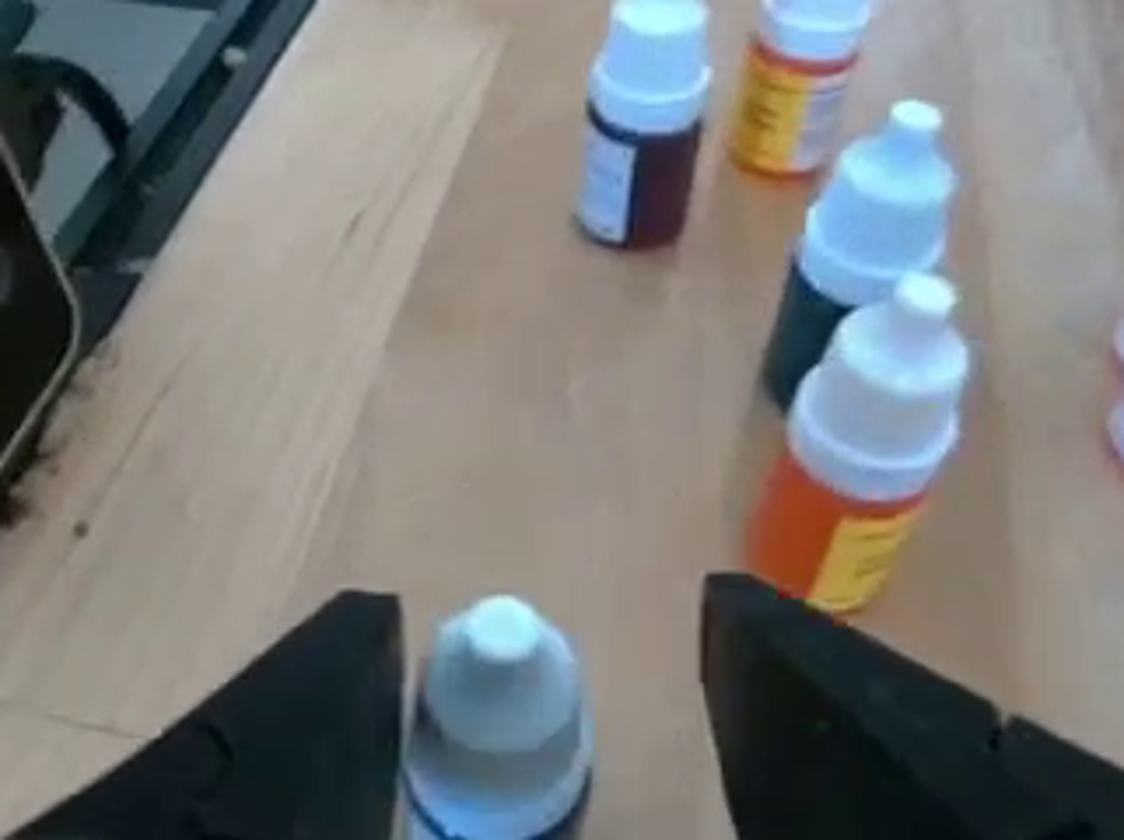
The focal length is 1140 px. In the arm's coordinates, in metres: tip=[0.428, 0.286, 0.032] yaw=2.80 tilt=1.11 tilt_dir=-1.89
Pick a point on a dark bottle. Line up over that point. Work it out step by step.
Dark bottle: at (488, 761)
Where the gripper would land: (550, 767)
Gap right in the picture ≈ -0.007 m
Gap up in the picture ≈ -0.016 m
Picture right, in the arm's axes = (cos(yaw), sin(yaw)) = (cos(2.80), sin(2.80)) = (-0.942, 0.335)
Picture up, in the arm's axes = (-sin(yaw), cos(yaw)) = (-0.335, -0.942)
Move = gap right × picture right + gap up × picture up = -0.007 × (-0.942, 0.335) + (-0.016) × (-0.335, -0.942) = (0.012, 0.013) m
New position = tip + move = (0.428, 0.286) + (0.012, 0.013) = (0.440, 0.299) m
Length of the move = √(0.012² + 0.013²) = 0.018 m
Lined up already (within 0.02 m)? 0.018 < 0.02, so yes
